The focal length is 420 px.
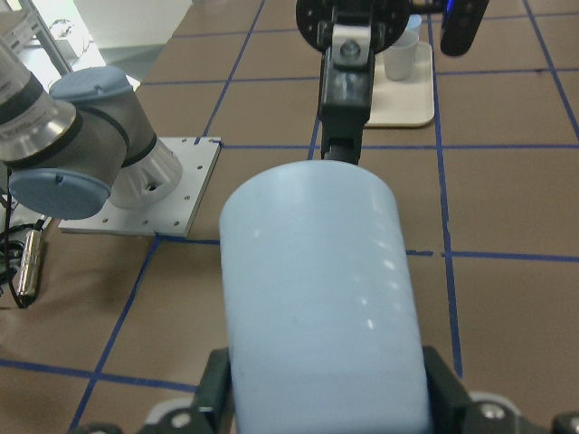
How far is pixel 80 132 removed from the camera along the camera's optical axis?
554mm

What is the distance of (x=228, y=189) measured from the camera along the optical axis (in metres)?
0.786

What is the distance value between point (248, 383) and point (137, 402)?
521 mm

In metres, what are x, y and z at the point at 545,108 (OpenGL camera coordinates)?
(0.483, 0.205, -0.795)

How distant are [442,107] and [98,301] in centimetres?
72.7

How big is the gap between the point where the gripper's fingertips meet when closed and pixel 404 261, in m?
0.055

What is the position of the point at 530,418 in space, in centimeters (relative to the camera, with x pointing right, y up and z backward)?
(27.2, -22.9, -47.6)

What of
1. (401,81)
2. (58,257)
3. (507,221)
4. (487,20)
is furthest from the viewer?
(487,20)

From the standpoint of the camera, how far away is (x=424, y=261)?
0.626 metres

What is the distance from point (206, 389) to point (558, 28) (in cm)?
115.5

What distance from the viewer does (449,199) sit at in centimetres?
69.3

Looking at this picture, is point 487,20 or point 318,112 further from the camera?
point 487,20

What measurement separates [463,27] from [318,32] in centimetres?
9.8

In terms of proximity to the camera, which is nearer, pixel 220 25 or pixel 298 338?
pixel 298 338

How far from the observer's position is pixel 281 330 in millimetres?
111

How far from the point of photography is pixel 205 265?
2.238 feet

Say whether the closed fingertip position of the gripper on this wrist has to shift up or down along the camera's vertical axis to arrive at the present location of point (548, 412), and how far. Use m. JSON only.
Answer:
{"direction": "down", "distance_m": 0.166}

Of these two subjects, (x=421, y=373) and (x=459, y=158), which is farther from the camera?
(x=459, y=158)

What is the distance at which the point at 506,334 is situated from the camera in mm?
541

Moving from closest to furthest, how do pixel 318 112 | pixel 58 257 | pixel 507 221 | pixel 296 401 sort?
1. pixel 296 401
2. pixel 318 112
3. pixel 507 221
4. pixel 58 257

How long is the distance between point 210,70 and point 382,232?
3.413 feet

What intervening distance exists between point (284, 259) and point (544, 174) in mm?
718

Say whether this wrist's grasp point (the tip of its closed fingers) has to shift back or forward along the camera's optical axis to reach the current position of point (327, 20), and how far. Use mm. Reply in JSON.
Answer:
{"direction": "forward", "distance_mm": 113}

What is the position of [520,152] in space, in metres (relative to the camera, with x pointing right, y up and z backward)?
(0.401, 0.113, -0.735)

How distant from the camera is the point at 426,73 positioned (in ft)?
3.010

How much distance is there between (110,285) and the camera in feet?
2.251

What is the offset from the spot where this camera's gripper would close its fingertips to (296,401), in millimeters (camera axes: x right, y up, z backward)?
(-11, 11, 55)
